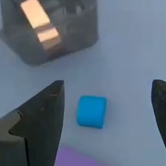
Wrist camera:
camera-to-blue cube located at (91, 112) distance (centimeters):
27.3
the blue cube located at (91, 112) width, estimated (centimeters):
3.2
